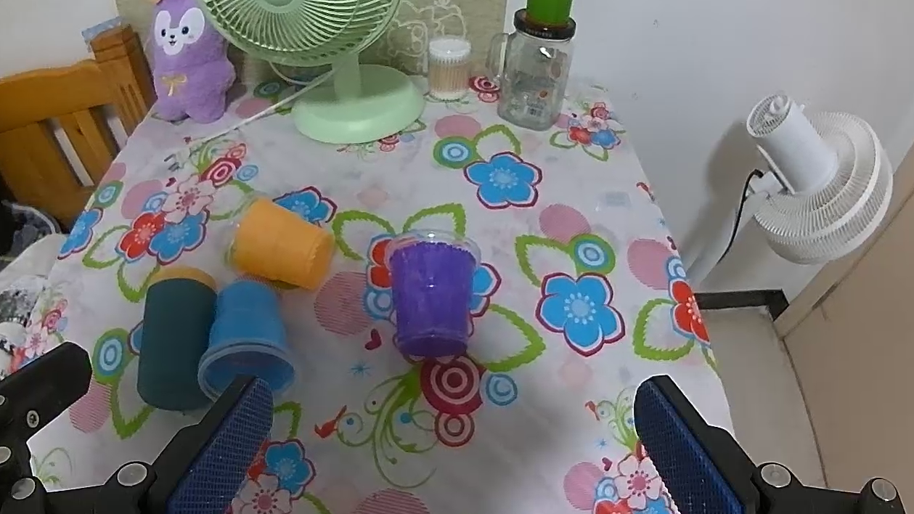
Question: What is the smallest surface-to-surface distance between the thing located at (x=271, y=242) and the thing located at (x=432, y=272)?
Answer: 0.057 meters

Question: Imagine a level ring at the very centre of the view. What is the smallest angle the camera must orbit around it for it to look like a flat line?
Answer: 52°

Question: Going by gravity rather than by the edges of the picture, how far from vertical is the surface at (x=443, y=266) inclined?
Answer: 65°

